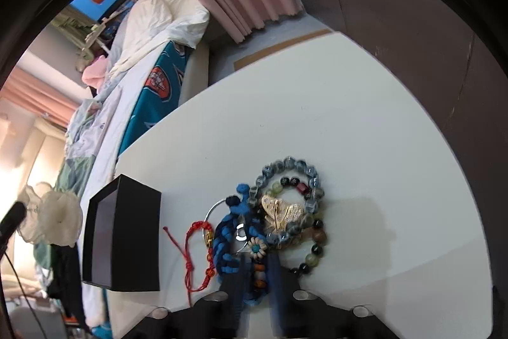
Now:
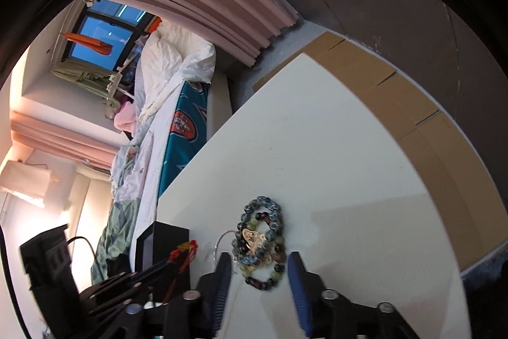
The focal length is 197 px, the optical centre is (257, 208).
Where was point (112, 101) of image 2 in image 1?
[86, 53]
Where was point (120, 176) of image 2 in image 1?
[77, 132]
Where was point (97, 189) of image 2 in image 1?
[51, 147]
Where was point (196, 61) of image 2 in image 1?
[186, 24]
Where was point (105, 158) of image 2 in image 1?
[65, 114]
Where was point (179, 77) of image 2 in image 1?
[164, 36]
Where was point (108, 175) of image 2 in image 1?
[64, 132]
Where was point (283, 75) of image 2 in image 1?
[315, 44]
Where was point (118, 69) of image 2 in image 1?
[103, 20]
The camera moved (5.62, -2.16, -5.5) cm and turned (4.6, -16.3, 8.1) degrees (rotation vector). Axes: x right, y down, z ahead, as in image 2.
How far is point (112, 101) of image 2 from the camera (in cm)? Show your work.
In image 1: (86, 53)
Lens distortion: too large to triangulate
Depth by eye ≈ 148.0 cm
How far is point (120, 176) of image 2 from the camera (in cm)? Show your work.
In image 1: (77, 132)
Lens distortion: too large to triangulate
Depth by eye ≈ 94.1 cm
